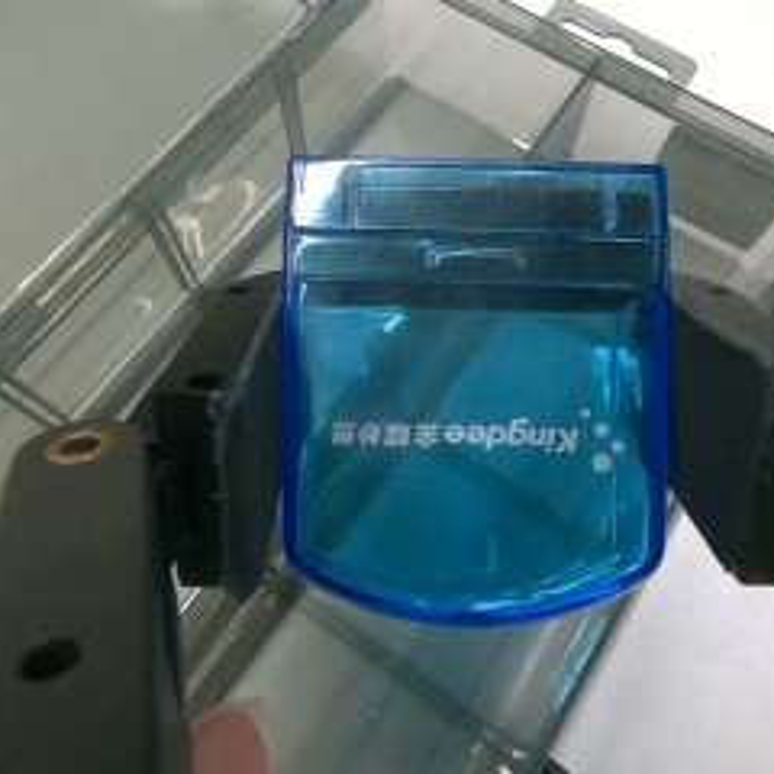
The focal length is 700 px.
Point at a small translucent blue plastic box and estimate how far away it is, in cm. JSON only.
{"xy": [475, 388], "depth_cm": 9.6}
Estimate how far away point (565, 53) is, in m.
0.178
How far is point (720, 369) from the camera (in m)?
0.089
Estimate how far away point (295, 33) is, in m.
0.169
